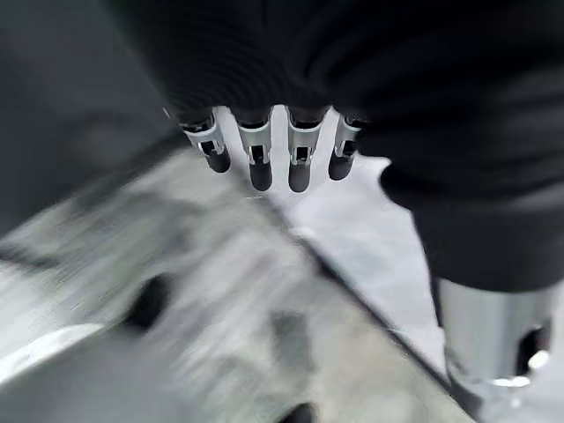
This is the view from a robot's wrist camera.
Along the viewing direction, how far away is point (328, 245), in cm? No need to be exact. around 67 cm
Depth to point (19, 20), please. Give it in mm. around 200 mm
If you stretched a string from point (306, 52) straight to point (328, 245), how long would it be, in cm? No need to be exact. around 62 cm
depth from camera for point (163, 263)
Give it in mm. around 634 mm
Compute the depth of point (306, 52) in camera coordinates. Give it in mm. around 61 mm
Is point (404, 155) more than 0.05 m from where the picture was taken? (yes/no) yes
